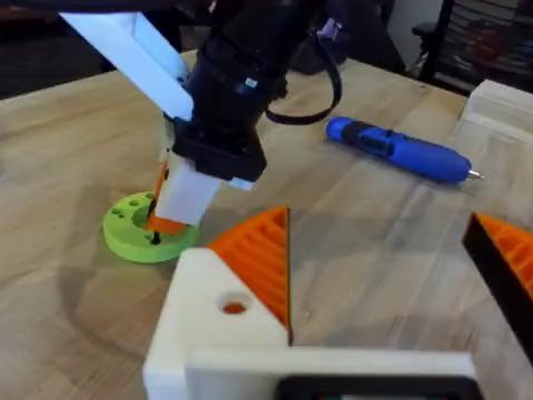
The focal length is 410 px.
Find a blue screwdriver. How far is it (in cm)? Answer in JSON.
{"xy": [415, 155], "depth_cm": 54.9}
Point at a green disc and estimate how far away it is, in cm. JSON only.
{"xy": [127, 236], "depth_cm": 35.8}
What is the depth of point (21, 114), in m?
0.55
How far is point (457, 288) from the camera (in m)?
0.40
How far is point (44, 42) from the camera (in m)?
2.90
